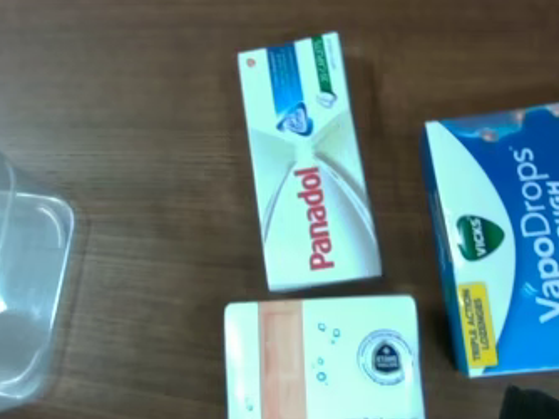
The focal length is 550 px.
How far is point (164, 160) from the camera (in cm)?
29.6
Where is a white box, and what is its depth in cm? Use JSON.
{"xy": [318, 233], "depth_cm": 24.9}
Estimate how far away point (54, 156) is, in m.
0.307
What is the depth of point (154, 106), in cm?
30.4
